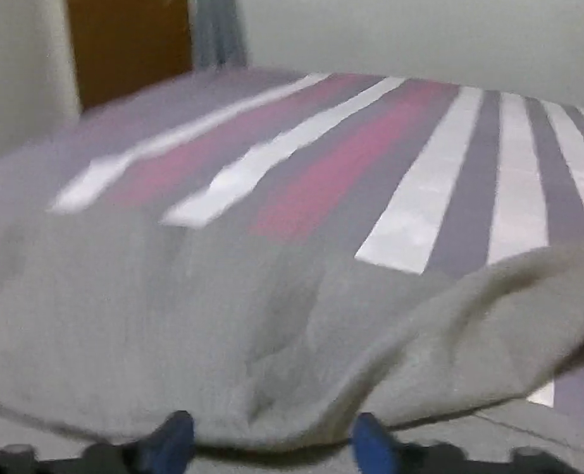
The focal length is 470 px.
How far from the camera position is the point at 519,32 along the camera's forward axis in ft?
5.00

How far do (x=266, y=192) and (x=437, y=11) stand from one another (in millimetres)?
1467

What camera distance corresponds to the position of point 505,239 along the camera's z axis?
17.61 inches

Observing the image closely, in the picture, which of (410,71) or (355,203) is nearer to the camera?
(355,203)

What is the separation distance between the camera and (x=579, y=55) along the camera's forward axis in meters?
1.46

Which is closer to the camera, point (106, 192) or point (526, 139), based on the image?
point (106, 192)

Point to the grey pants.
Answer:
[174,325]

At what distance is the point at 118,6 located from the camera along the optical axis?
2000mm

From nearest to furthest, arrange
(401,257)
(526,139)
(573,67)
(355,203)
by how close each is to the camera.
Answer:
(401,257), (355,203), (526,139), (573,67)

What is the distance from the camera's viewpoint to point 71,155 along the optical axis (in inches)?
30.26

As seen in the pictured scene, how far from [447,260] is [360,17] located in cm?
160.2

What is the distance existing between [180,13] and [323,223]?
1840 mm

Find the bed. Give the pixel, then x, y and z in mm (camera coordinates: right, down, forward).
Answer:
[509,186], at (289, -77, 579)

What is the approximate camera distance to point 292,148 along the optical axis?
0.71m

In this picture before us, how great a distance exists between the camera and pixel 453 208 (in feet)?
1.67

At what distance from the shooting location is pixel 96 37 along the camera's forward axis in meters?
2.12

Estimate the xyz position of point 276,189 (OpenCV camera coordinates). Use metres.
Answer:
(-0.019, -0.057, 0.566)

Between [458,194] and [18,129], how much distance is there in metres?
2.26

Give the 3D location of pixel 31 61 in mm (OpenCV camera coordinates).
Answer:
(-1325, -973, 2054)
